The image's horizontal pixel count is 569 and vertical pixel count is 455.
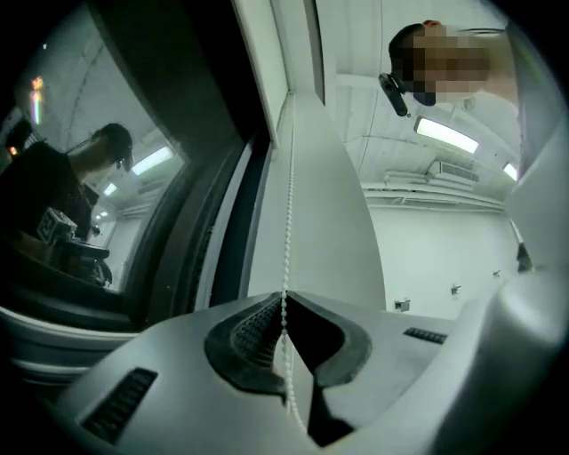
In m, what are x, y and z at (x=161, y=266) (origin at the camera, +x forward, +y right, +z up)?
(0.133, -0.157, -0.050)

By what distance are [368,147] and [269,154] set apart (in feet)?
6.694

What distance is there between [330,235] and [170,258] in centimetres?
25.9

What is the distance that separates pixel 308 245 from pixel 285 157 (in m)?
0.308

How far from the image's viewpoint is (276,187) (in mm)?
339

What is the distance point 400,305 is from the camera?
126.8 cm

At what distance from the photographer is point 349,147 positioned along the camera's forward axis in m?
1.715

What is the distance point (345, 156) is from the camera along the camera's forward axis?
341 millimetres

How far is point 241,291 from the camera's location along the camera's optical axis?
0.195 m

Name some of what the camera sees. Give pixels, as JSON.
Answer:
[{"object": "chain", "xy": [287, 243]}]

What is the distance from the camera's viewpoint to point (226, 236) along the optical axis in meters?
0.239

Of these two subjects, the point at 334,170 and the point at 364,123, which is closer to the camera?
the point at 334,170

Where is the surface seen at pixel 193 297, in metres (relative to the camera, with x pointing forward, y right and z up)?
(0.148, -0.122, -0.095)

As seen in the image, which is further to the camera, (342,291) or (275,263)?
(275,263)

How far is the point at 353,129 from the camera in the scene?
4.882 ft

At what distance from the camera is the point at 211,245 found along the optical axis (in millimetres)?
188

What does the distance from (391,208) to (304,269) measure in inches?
103.40
